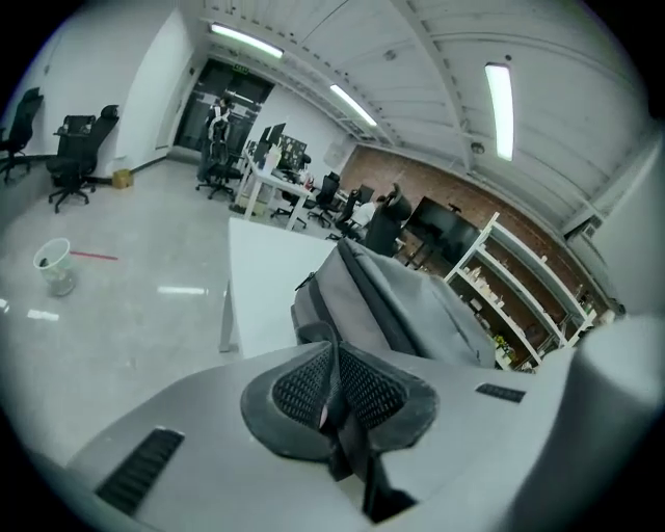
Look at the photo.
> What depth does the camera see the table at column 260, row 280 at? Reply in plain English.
0.31 m or so.
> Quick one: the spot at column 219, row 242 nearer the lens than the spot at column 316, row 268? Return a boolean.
False
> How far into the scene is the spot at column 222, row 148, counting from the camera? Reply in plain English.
Looks like 1.87 m.
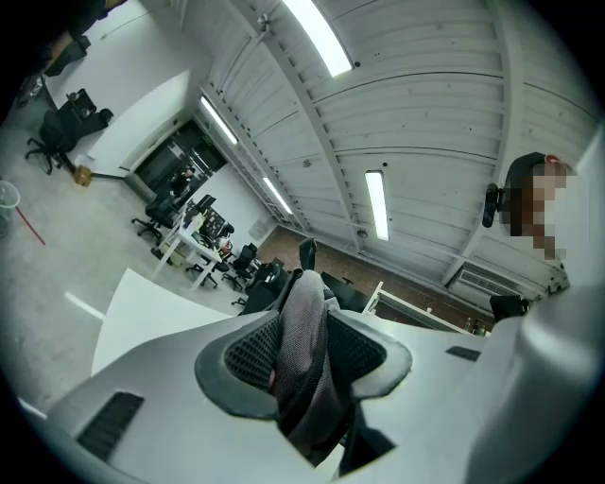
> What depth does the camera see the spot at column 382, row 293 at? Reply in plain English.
2.24 m or so.
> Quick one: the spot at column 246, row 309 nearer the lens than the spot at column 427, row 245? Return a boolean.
True
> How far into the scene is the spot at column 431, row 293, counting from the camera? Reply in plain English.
Looks like 2.29 m.
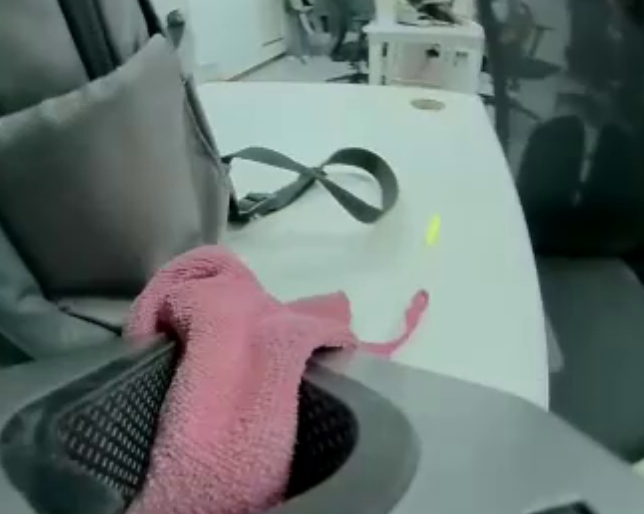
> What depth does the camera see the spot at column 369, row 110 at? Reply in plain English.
0.46 m or so.
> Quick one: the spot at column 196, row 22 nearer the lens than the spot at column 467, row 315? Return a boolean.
False
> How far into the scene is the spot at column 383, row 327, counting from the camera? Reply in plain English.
Looks like 0.21 m.
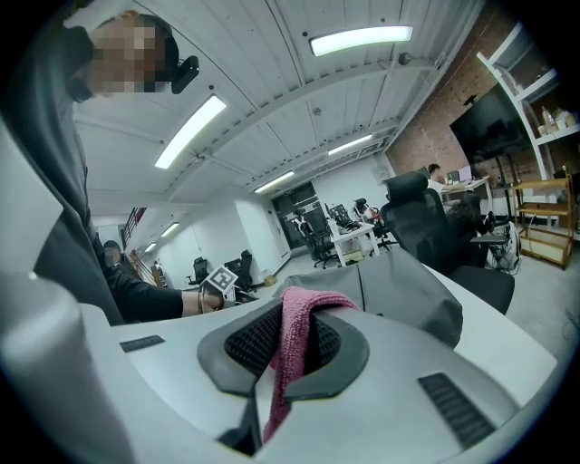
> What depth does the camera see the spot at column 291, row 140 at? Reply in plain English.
2.75 m or so.
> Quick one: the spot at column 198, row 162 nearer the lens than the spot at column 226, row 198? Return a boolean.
True
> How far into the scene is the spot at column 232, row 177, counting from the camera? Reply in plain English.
Looks like 3.36 m.
